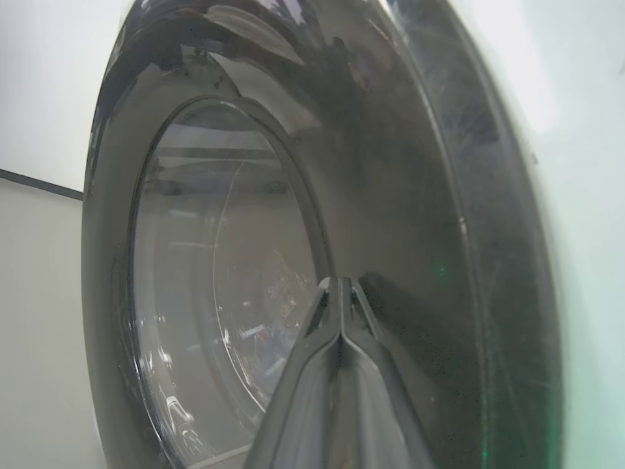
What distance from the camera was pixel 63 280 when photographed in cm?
88.5

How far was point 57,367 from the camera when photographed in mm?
658

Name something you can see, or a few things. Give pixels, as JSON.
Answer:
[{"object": "glass window", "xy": [219, 273]}]

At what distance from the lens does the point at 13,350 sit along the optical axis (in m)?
0.661

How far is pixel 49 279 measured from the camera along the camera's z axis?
2.855ft

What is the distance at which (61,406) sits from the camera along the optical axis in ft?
1.940
